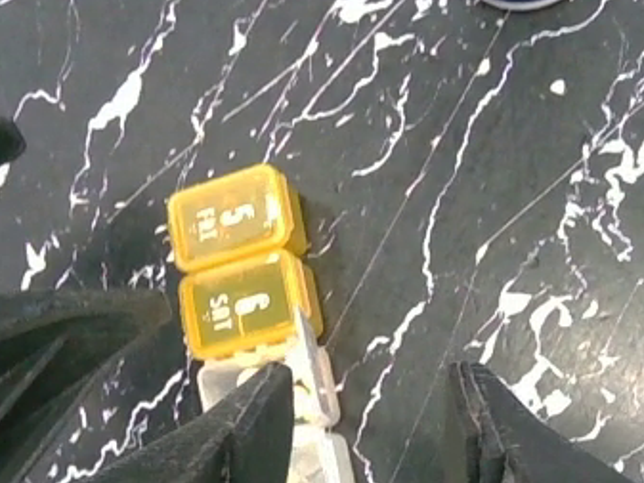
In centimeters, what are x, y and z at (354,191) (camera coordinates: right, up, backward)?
(1.2, 1.7, -26.2)

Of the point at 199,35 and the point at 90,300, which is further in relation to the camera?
the point at 199,35

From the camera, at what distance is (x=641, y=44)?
0.238 meters

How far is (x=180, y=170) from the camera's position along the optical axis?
29.0 centimetres

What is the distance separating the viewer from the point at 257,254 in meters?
0.243

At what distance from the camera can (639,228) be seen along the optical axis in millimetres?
224

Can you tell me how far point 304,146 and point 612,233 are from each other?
0.366 ft

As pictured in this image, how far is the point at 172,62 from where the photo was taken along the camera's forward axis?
0.999ft

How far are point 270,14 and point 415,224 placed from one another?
10.4cm

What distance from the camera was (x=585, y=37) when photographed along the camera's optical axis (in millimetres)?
246

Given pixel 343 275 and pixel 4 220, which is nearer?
pixel 343 275

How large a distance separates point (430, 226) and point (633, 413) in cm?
8.7

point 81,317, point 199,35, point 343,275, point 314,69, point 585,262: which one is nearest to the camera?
point 81,317

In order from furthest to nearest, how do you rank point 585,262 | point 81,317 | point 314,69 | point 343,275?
point 314,69 > point 343,275 > point 585,262 > point 81,317

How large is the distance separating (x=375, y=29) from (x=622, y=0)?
0.281 feet

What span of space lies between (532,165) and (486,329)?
0.056 meters

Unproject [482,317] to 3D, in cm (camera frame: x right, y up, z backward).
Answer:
(5.1, -2.4, -23.5)

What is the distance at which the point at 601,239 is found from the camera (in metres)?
0.227

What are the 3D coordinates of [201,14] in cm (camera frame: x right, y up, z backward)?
(-4.6, 8.8, -30.5)

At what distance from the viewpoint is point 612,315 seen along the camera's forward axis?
22.0 centimetres

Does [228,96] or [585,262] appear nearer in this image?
[585,262]

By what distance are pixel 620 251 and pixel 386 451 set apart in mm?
97

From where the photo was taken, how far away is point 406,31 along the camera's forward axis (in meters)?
0.271
